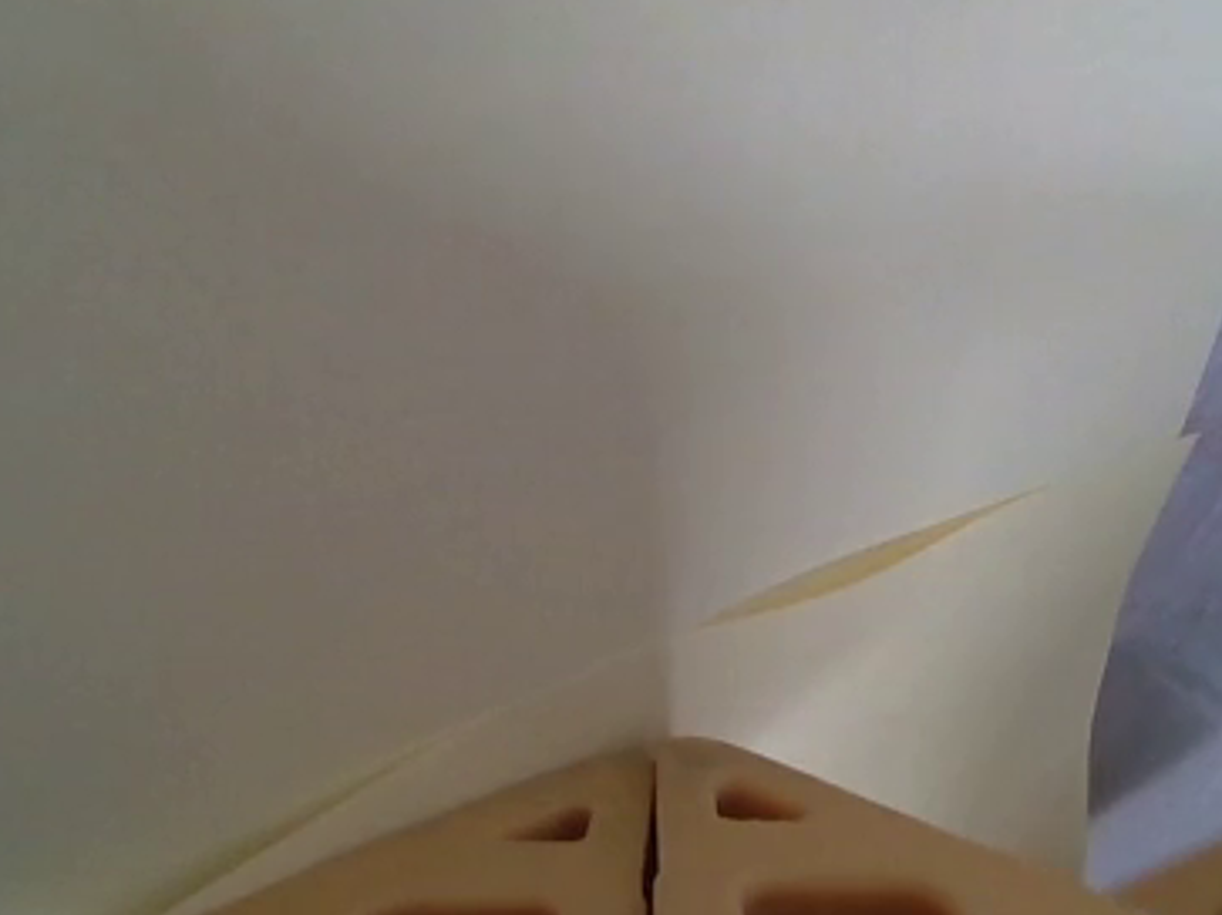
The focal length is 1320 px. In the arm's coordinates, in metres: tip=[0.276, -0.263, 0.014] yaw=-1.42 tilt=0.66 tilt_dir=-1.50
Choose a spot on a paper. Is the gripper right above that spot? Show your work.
Paper: pixel (547, 95)
Where the gripper would land: (639, 798)
Error right in the image ≈ -0.008 m
Error up in the image ≈ 0.055 m
Image right, in the arm's axes = (cos(yaw), sin(yaw)) = (cos(-1.42), sin(-1.42)) = (0.150, -0.989)
Image up, in the arm's axes = (-sin(yaw), cos(yaw)) = (0.989, 0.150)
Move = error right · image right + error up · image up = -0.008 · (0.150, -0.989) + 0.055 · (0.989, 0.150) = (0.053, 0.016) m
Goal = tip + move = (0.276, -0.263) + (0.053, 0.016) = (0.329, -0.247) m
Distance to move = √(0.053² + 0.016²) = 0.055 m
Lined up (within 0.02 m)? 0.055 ≥ 0.02, so no
